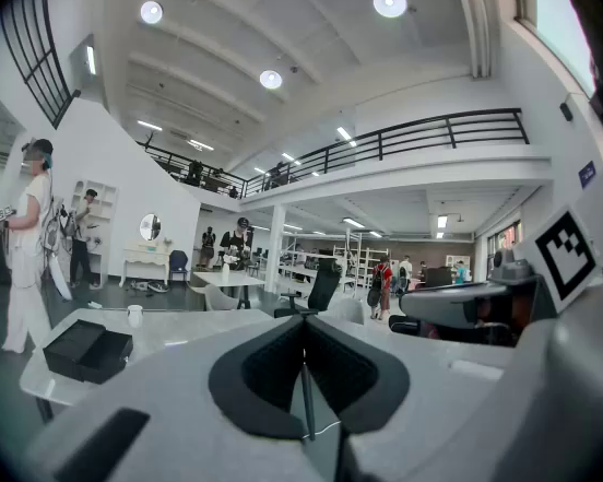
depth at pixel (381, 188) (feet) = 8
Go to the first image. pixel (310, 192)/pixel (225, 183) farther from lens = pixel (225, 183)
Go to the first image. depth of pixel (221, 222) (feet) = 21
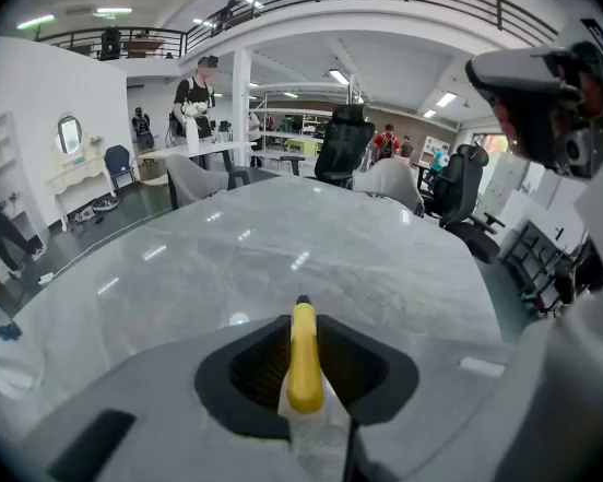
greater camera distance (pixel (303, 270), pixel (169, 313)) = pixel (303, 270)
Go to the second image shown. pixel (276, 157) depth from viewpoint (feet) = 9
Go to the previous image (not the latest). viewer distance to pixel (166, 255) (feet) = 10
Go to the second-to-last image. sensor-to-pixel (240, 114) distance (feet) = 17
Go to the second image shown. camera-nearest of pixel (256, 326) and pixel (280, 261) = pixel (256, 326)
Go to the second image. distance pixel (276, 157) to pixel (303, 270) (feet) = 10
